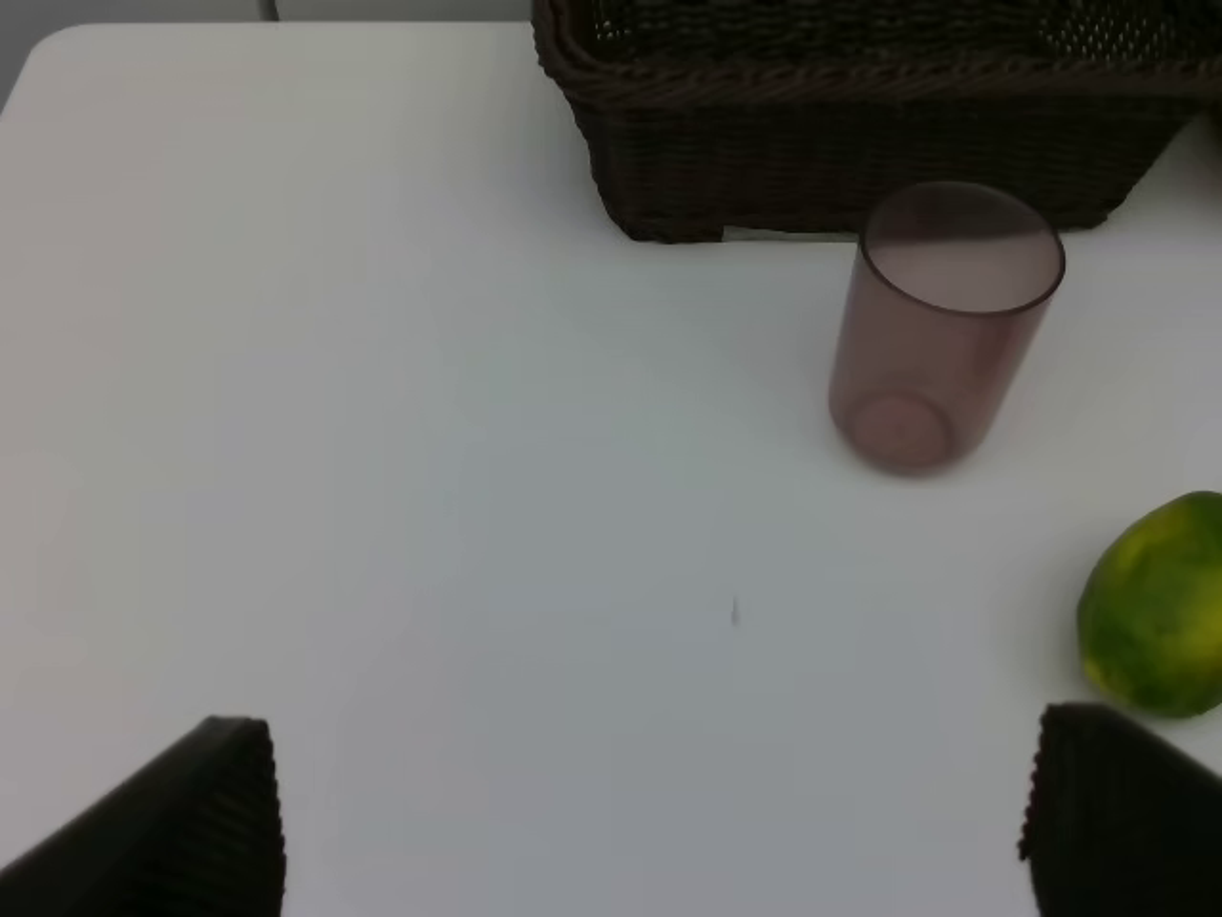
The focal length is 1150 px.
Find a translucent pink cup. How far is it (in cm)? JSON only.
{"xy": [940, 325], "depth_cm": 37.2}
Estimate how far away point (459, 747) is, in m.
0.37
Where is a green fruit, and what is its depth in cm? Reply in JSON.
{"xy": [1156, 608], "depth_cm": 34.6}
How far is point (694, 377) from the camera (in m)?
0.48
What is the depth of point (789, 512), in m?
0.43
